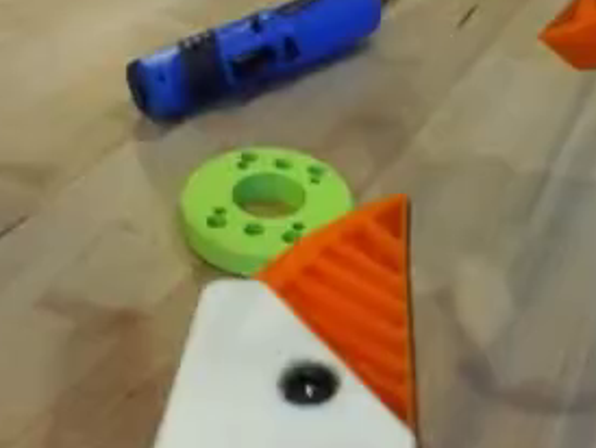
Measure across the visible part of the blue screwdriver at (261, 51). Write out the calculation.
Real span ~ 4.6 cm
Edges: (248, 15), (273, 82)
Apparent span = sqrt((273 - 248)**2 + (82 - 15)**2) = 72 px
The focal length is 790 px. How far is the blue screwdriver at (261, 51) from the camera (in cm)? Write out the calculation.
Depth = focal length * real span / apparent span = 790 * 4.6 / 72 = 50.5 cm
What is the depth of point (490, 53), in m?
0.619
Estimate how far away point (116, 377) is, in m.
0.334
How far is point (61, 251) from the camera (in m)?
0.386
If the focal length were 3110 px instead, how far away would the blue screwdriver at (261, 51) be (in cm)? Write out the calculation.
Depth = focal length * real span / apparent span = 3110 * 4.6 / 72 = 198.7 cm
